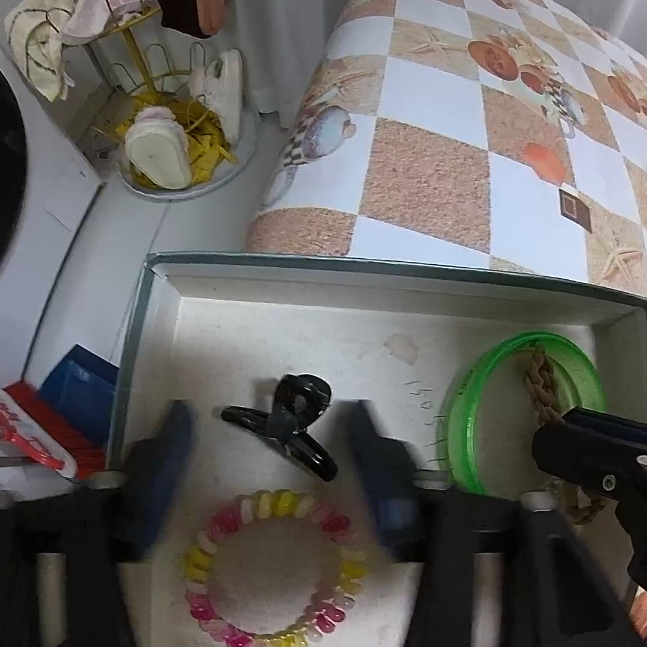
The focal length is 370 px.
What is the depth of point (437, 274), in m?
0.112
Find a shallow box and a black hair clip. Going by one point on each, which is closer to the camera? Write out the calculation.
Shallow box: at (216, 327), depth ~ 14.5 cm
Black hair clip: at (303, 397), depth ~ 11.9 cm
Comparison: 11.9 < 14.5
Closer to the camera: black hair clip
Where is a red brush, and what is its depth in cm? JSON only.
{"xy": [29, 422], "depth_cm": 55.9}
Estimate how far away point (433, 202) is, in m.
0.156
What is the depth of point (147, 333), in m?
0.123
